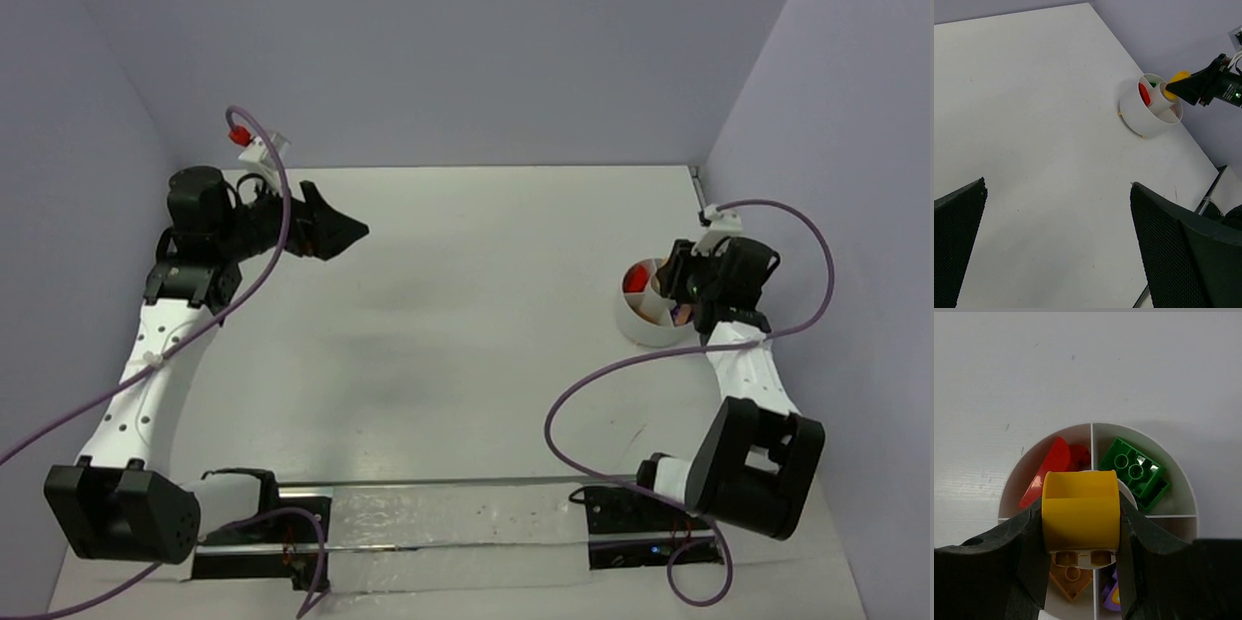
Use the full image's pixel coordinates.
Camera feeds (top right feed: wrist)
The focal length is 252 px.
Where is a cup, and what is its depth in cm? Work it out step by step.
Position in the image: (1146, 114)
Opposite edges: (1124, 122), (1165, 95)
Apparent size = sqrt((1165 - 1124)^2 + (122 - 95)^2) = 49 px
True size ≈ 11.5 cm
Depth = focal length * true size / apparent size = 252 * 11.5 / 49 = 59.1 cm
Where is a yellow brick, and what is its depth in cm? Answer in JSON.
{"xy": [1170, 94], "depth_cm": 60.1}
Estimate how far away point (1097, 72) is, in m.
0.702
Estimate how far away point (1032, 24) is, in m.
0.654
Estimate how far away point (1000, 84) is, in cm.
53.5
